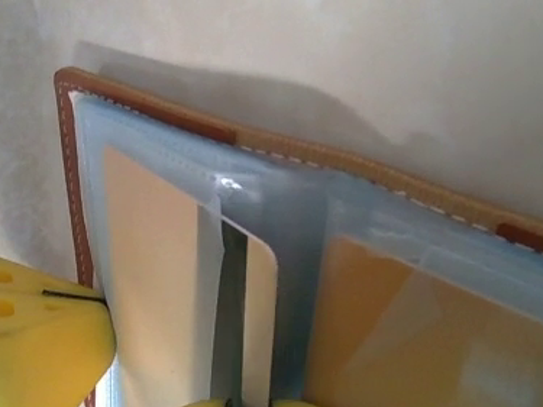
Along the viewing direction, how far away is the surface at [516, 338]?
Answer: 0.064 meters
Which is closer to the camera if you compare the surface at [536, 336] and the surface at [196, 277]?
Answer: the surface at [536, 336]
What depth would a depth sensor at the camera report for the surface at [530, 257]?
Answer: 0.066 meters
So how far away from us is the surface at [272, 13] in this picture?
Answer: 0.090 meters
